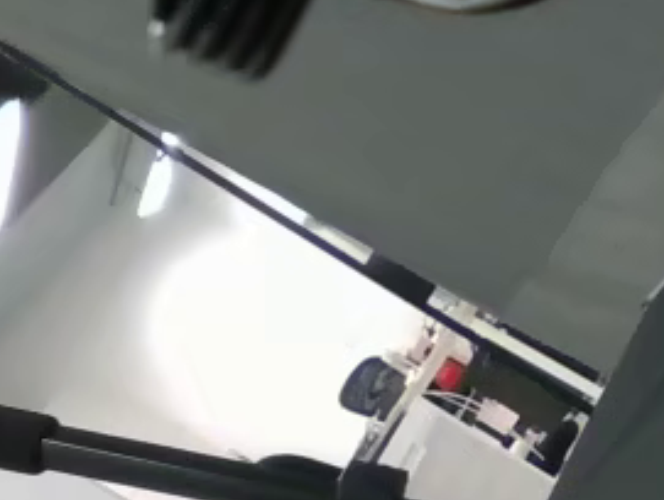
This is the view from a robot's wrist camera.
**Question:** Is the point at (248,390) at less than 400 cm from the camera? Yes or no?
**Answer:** No.

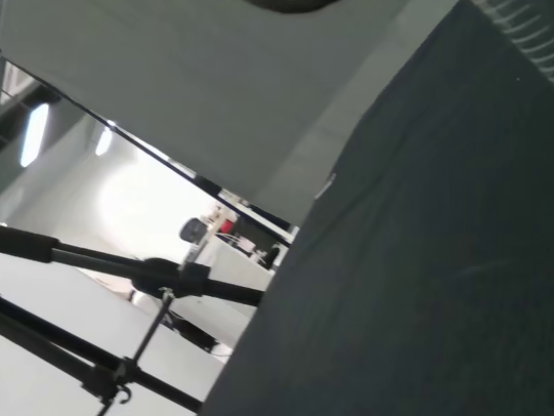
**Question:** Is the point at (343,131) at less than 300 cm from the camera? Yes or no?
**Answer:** Yes.

